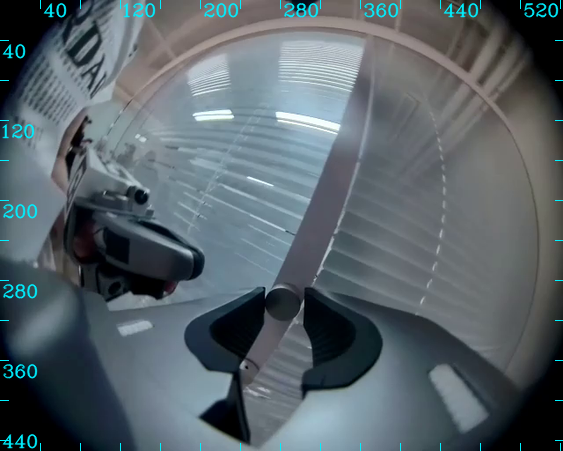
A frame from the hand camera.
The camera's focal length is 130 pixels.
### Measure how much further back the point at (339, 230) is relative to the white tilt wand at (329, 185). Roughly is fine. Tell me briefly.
by 2 centimeters

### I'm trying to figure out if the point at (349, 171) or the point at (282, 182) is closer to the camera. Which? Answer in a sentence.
The point at (349, 171) is nearer.

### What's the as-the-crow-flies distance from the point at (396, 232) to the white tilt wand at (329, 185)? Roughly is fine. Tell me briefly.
About 11 centimeters.

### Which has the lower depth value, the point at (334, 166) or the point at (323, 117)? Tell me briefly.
The point at (334, 166), I think.

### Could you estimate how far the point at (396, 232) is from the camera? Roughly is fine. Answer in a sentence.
The camera is 14 centimeters from the point at (396, 232).

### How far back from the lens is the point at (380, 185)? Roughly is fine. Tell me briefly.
15 centimeters or so.

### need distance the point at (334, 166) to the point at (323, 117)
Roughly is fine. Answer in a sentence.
That's roughly 14 centimeters.

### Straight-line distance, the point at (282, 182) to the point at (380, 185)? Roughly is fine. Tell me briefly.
~14 centimeters

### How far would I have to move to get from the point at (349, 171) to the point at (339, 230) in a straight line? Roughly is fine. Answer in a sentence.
It's about 7 centimeters.

